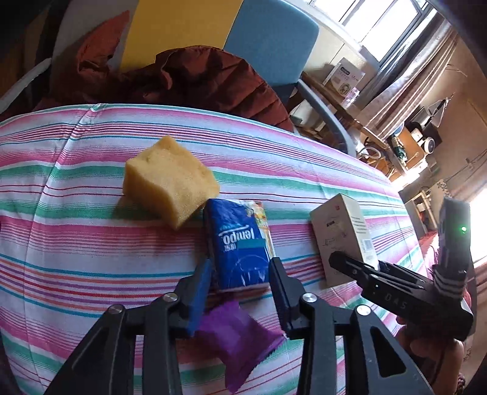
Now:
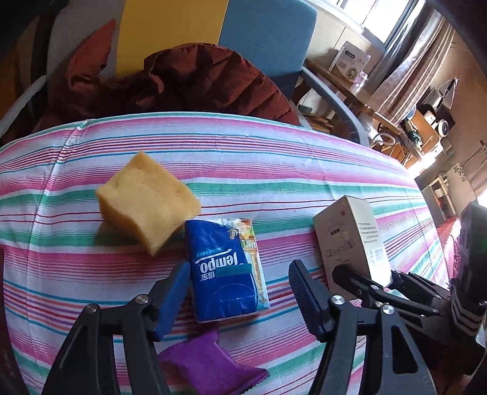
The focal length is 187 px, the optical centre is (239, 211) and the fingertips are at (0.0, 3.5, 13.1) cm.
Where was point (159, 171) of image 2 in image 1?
[185, 153]
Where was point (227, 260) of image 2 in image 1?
[245, 234]
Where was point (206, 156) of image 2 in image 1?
[219, 149]
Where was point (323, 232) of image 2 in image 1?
[319, 224]
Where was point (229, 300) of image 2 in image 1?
[248, 269]
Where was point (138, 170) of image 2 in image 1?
[166, 151]
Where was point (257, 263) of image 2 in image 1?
[269, 240]
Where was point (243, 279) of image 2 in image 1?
[259, 252]
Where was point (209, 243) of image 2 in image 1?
[230, 219]
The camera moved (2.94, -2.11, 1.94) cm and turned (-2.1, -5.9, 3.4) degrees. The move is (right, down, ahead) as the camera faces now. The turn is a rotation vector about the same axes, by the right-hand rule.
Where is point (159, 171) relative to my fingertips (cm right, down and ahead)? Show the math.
Same point in image 1: (185, 153)
Lens distortion: too large to triangulate
Estimated depth ≈ 13.5 cm
Right of the camera ≈ -6.3 cm
Down from the camera ≈ -3.2 cm
From the fingertips = (right, down, depth) − fingertips = (-6.3, -3.2, 13.5) − (0.0, 3.5, 13.1) = (-6.3, -6.7, 0.4) cm
Is that point where the fingertips would close? no
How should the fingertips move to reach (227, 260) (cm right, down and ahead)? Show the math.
Same point in image 1: (245, 234)
Lens distortion: small
Corrected for the turn = (245, 234) rotated by (2.1, 5.9, -3.4) degrees = (266, 226)
Shift in x = 266 − 227 = 39 px
Pixels from centre = 266 − 239 = 27 px
Depth = (focal length × move right − pixels from centre × move ahead) / shift = (187 × 2.94 − 27 × 1.94) / 39 = (549.78 − 52.38) / 39 = 497.4 / 39 = 12.8 cm
Right of the camera = (x − centre x) × depth / focal length = (227 − 239) × 12.8 / 187 = -0.8 cm
Down from the camera = (y − centre y) × depth / focal length = (260 − 211) × 12.8 / 187 = 3.4 cm
From the fingertips = (right, down, depth) − fingertips = (-0.8, 3.4, 12.8) − (0.0, 3.5, 13.1) = (-0.8, -0.1, -0.3) cm
Is that point where the fingertips would close? yes
